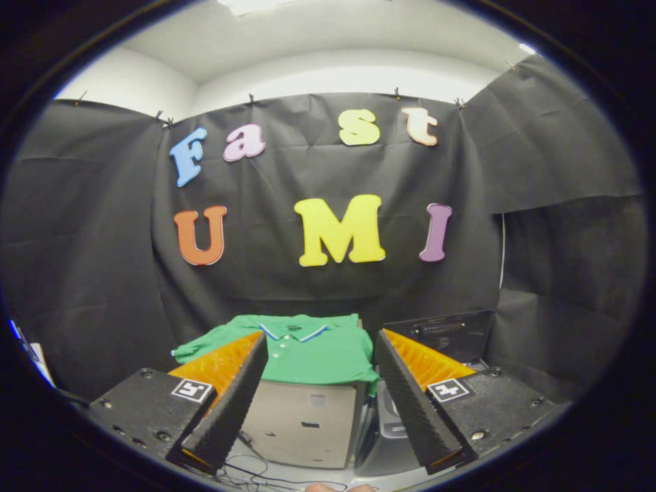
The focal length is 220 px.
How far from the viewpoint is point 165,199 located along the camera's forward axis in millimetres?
962

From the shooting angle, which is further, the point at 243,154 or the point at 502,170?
the point at 243,154

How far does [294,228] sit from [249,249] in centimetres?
25.0

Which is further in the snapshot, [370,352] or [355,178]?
[355,178]

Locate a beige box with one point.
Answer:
[300,424]

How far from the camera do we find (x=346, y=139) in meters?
0.940

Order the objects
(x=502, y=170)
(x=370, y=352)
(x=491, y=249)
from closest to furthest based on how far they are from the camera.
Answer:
(x=370, y=352), (x=502, y=170), (x=491, y=249)

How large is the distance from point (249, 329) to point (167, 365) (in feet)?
2.887

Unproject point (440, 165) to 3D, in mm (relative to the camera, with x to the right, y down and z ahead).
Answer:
(557, -462, 918)

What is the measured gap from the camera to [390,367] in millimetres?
107

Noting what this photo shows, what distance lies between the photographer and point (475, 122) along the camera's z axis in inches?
31.24

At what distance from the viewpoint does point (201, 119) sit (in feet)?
3.080

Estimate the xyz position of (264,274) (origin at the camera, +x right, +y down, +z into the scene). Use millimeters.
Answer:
(-298, 153, 1005)

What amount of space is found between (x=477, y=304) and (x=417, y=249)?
486 mm

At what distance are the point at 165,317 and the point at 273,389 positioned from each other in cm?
105.3

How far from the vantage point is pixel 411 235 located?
0.953 m

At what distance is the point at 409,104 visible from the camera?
0.910 meters

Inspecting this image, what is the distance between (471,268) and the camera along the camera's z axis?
2.995 feet
